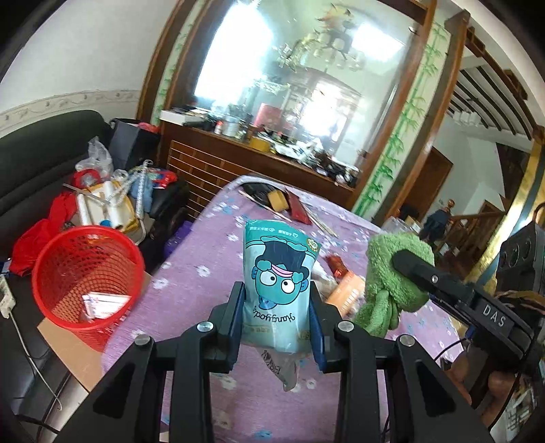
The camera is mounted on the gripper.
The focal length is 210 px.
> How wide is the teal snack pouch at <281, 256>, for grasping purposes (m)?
0.034m
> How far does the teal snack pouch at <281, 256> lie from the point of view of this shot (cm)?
11.0cm
